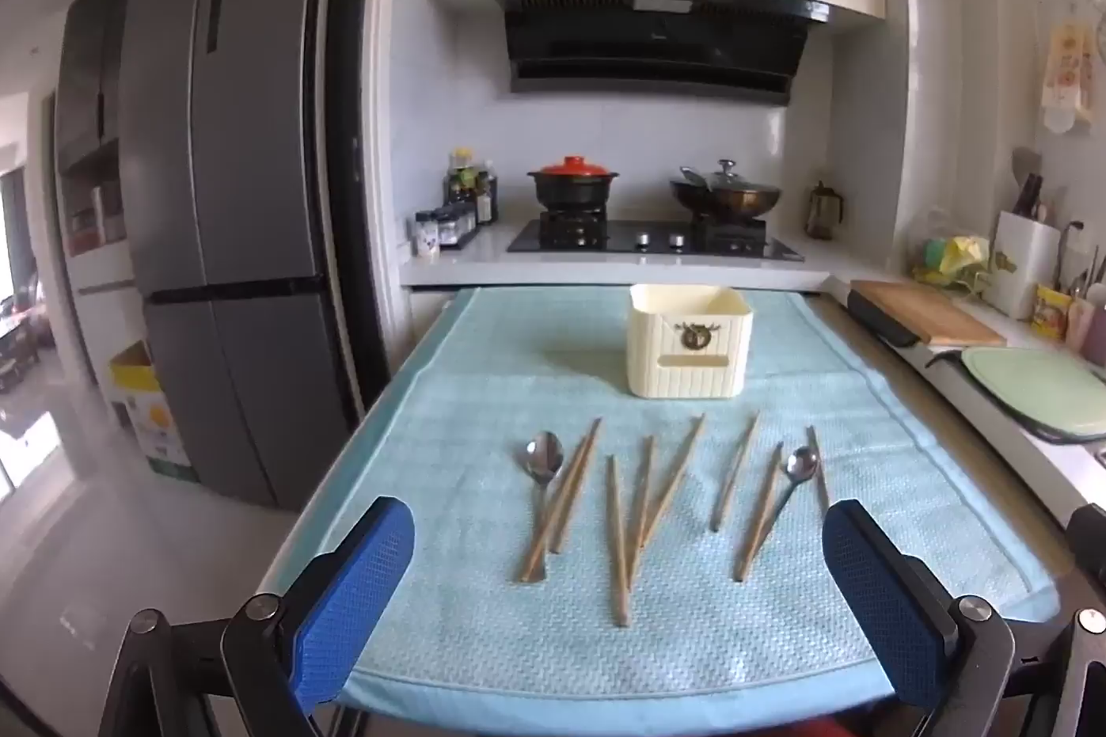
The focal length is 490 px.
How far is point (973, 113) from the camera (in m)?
0.915
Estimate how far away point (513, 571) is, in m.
0.399
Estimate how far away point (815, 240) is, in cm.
146.6
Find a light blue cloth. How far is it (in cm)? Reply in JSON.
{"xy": [471, 648], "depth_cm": 32.1}
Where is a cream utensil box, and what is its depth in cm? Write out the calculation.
Location: (687, 334)
Edges: (627, 341), (749, 342)
Apparent size = sqrt((749 - 627)^2 + (342 - 341)^2) = 122 px
Actual size ≈ 16.4 cm
Depth = focal length * actual size / apparent size = 490 * 16.4 / 122 = 65.9 cm
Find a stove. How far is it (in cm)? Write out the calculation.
Location: (581, 230)
Edges: (522, 230), (772, 238)
Apparent size = sqrt((772 - 522)^2 + (238 - 230)^2) = 250 px
Actual size ≈ 71.9 cm
Depth = focal length * actual size / apparent size = 490 * 71.9 / 250 = 140.9 cm
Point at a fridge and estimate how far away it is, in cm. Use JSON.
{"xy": [221, 144], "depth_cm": 83.5}
